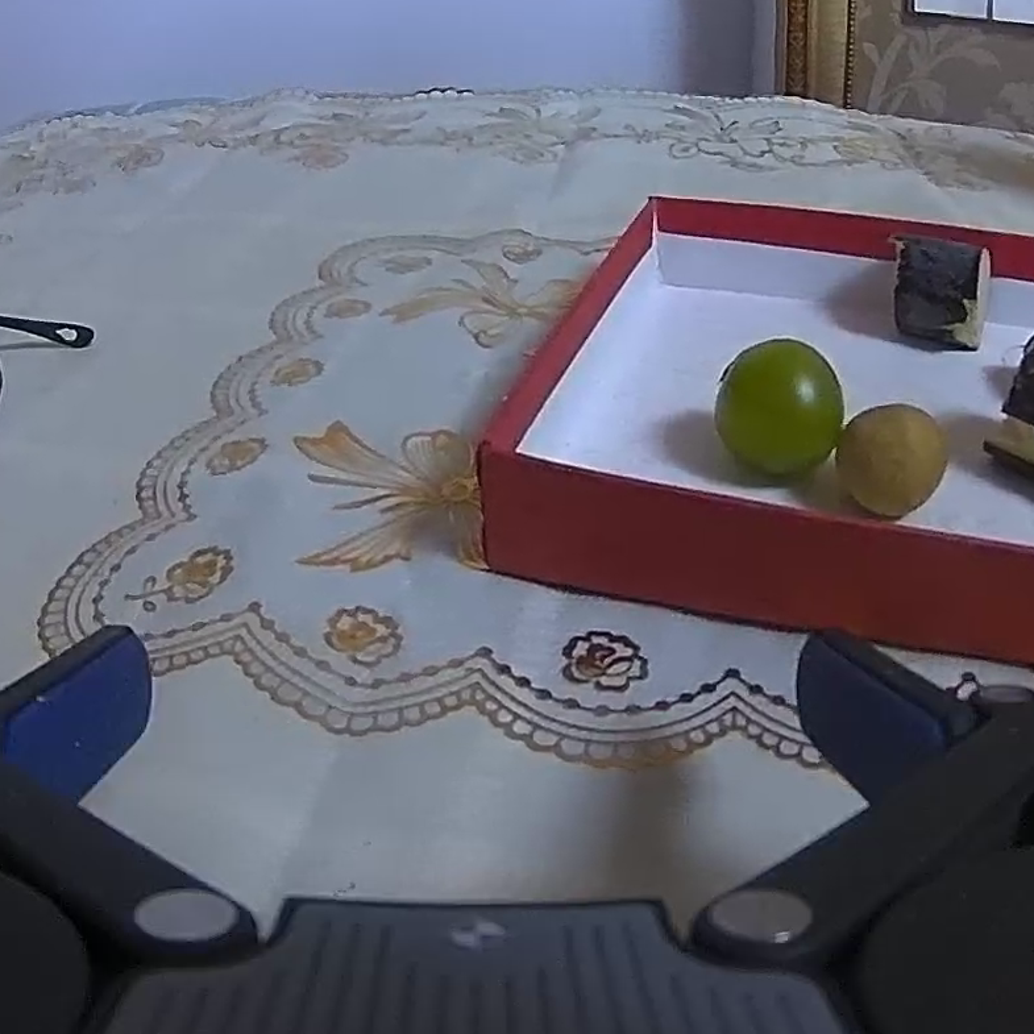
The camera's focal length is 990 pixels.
Operator: Looking at this photo, what's the depth of the shallow red tray? Round it. Tell me briefly.
Robot: Along the camera's viewing axis, the shallow red tray is 20 centimeters out.
Operator: the green tomato at [777, 403] how wide
Round it. Tell me briefly.
Robot: Measured across, the green tomato at [777, 403] comes to 3 centimeters.
Operator: Range to the tan round fruit at [895, 457]? Round it. Tell me briefly.
Robot: The estimated depth of the tan round fruit at [895, 457] from the camera is 22 centimeters.
